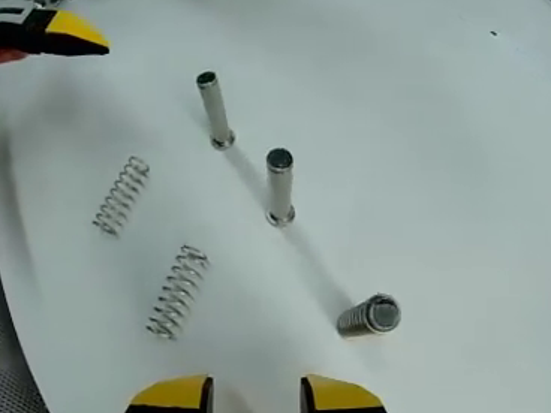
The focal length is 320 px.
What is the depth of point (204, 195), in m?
0.20
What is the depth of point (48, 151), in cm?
22.8
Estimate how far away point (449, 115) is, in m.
0.20
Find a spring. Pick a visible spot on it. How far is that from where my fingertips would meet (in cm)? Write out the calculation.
Where the fingertips would meet: at (254, 387), depth ≈ 12.5 cm
Spring: at (178, 292), depth ≈ 17.5 cm
Forward = object depth - fingertip depth = 17.5 - 12.5 = 5.0 cm
Right of the fingertips ≈ -4.2 cm
Down from the fingertips ≈ -3.4 cm
Straight-line distance = √(forward² + right² + down²) = √(5.0² + (-4.2)² + (-3.4)²) = 7.4 cm
